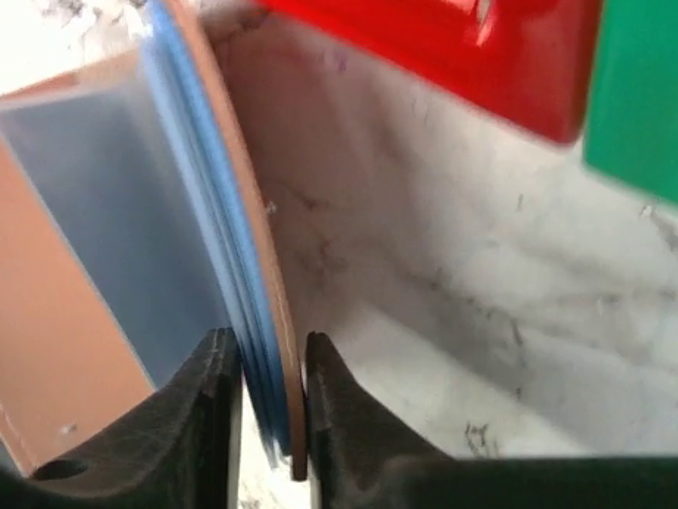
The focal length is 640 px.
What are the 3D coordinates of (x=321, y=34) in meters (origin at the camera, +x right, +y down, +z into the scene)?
(-0.004, -0.049, 0.144)

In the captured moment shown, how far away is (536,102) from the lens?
84mm

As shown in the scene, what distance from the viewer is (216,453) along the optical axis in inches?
3.55

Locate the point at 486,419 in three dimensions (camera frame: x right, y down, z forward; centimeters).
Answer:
(3.6, 4.0, 15.7)

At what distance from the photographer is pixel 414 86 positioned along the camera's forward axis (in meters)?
0.135

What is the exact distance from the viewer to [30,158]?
0.443 feet

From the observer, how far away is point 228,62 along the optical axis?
6.39 inches

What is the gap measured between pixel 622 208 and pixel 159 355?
0.103 m

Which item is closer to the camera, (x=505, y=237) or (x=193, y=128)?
(x=193, y=128)

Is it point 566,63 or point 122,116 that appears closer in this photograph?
point 566,63

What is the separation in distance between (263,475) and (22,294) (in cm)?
11.1

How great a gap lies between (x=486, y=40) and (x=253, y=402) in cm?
8.5

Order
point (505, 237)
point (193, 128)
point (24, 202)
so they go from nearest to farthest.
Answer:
point (193, 128)
point (505, 237)
point (24, 202)

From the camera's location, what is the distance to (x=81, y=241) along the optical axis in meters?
0.138

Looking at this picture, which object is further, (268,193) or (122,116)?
(268,193)

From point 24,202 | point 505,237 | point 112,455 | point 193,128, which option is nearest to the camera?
point 112,455

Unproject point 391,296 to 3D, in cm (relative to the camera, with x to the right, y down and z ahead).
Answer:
(1.3, 1.0, 16.0)

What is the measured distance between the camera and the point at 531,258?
0.441 ft

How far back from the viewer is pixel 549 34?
0.241 ft

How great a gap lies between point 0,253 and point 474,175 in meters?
0.117

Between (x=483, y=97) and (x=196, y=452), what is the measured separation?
6.2 cm

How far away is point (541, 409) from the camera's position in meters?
0.147

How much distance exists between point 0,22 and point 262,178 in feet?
0.409
